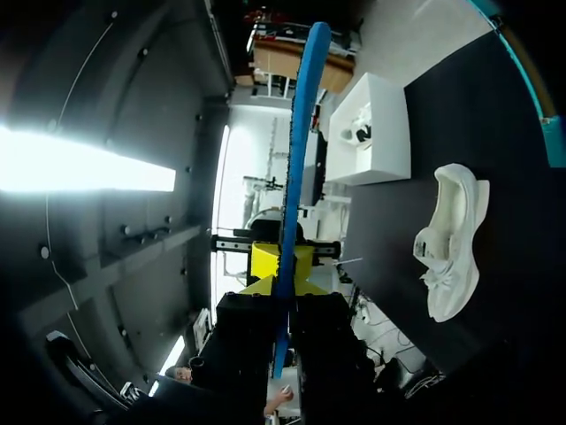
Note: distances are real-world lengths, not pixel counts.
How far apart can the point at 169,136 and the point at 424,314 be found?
442.5 centimetres

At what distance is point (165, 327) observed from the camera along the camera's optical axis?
3231 mm

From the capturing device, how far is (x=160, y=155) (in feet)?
10.07

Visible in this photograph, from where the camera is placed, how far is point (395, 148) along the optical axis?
413 millimetres

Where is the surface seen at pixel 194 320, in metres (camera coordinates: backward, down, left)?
(-4.477, 3.378, 2.744)

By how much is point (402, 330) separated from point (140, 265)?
10.393 feet

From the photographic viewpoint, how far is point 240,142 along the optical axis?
15.810 ft

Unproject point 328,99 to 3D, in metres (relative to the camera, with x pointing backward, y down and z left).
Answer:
(-3.950, -2.672, -1.079)

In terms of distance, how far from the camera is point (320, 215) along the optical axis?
4039 millimetres

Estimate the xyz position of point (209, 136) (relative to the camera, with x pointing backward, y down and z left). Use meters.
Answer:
(-4.721, -2.031, 2.127)

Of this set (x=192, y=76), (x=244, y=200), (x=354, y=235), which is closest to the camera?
(x=354, y=235)

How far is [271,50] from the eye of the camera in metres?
2.33

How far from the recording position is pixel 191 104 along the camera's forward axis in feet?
12.35

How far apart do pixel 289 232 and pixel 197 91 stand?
5389mm

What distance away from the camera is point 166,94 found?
263.5 centimetres

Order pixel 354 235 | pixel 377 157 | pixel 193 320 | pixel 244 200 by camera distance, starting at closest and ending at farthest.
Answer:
pixel 377 157 < pixel 354 235 < pixel 244 200 < pixel 193 320

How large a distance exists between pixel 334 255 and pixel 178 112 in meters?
4.52

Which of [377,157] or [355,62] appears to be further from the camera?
[355,62]

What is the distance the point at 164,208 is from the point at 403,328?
4.34 m

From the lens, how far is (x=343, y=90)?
9.889ft

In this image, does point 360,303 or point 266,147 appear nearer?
point 360,303

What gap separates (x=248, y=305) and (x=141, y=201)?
11.800ft

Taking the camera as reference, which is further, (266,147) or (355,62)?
(266,147)
